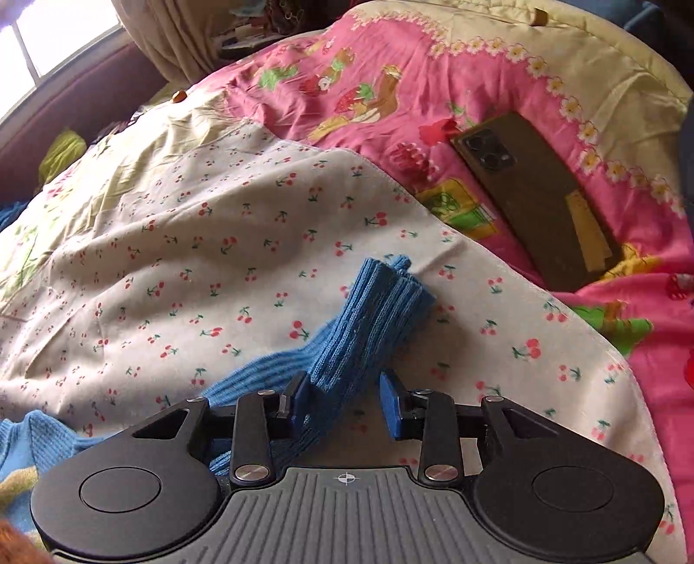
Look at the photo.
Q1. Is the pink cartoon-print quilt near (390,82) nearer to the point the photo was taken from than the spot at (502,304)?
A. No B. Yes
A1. A

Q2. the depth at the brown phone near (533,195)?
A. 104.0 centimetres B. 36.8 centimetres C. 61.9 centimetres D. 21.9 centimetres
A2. D

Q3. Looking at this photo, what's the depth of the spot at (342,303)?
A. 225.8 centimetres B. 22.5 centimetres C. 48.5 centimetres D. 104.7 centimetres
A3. B

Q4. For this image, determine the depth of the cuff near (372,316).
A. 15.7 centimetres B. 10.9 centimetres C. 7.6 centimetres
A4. A

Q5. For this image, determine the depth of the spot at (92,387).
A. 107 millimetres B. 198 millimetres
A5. B

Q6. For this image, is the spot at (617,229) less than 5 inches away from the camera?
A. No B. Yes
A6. A

